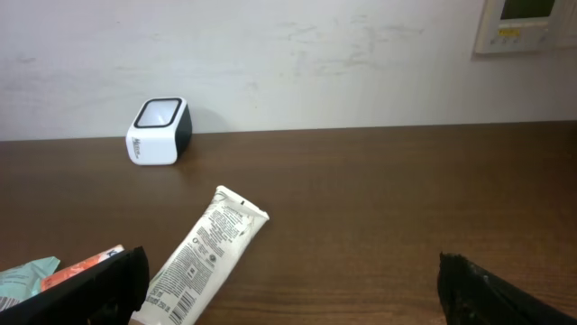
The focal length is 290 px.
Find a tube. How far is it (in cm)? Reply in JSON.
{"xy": [191, 276], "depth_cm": 25.9}
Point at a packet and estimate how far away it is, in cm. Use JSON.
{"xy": [21, 278], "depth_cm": 27.1}
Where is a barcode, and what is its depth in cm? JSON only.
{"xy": [183, 307], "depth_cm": 23.9}
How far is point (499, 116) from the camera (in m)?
0.609
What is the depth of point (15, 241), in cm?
36.9
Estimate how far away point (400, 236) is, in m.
0.341
